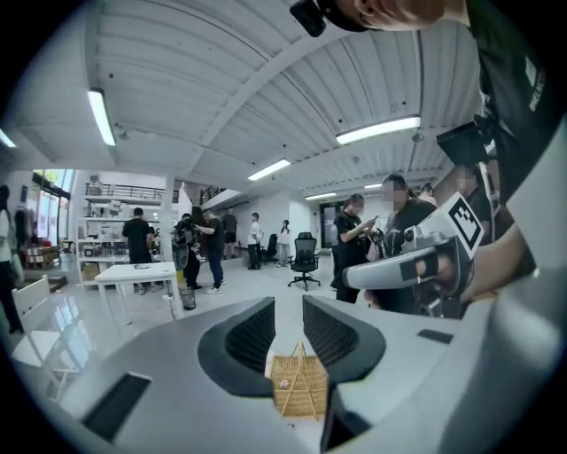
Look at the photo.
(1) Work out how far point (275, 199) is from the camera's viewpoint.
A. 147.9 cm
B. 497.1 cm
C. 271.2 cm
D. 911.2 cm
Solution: B.
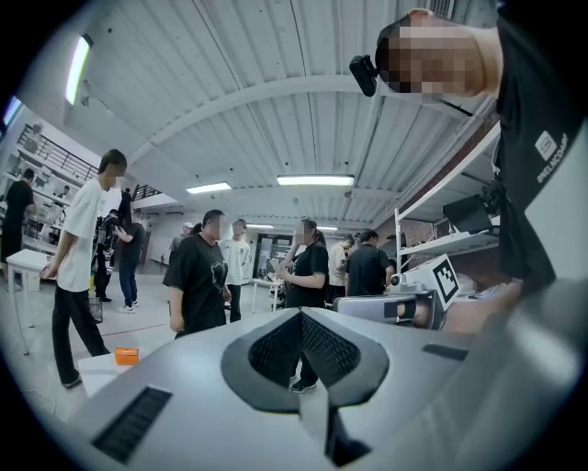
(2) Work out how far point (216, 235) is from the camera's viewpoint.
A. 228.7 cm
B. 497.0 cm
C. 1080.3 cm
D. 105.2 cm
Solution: D.
